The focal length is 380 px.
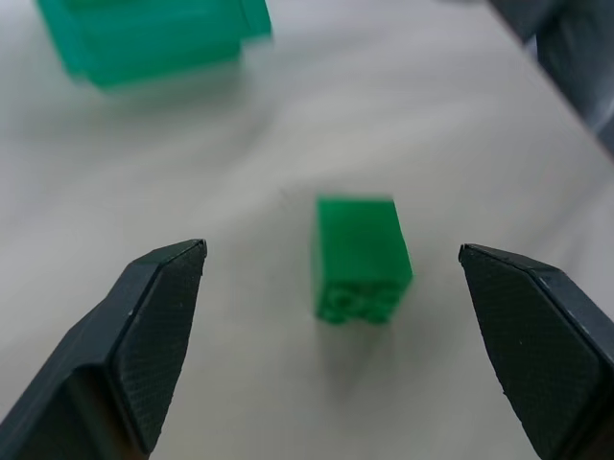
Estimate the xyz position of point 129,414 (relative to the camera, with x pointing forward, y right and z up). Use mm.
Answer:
(60, -29, -30)

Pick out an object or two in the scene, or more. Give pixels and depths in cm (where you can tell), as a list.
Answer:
- teal bin (154,39)
- green block (360,257): 12.9 cm

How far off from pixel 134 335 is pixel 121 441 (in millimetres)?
18

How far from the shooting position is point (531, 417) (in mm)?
71

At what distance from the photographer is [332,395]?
128 mm

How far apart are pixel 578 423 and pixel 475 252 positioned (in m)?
0.044

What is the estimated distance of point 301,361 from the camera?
0.445 feet

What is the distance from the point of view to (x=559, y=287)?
7.1 cm

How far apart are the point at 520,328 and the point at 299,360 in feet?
0.264

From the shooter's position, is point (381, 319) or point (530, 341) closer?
point (530, 341)

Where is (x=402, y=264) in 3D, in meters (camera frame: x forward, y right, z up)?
(0.127, 0.032, -0.011)

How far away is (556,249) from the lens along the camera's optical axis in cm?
17.5

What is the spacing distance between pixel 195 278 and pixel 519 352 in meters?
0.073

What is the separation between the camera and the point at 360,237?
133 mm

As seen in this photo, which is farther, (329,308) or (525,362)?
(329,308)

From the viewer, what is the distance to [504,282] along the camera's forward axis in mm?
82

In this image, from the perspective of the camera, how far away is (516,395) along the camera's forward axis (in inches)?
2.98
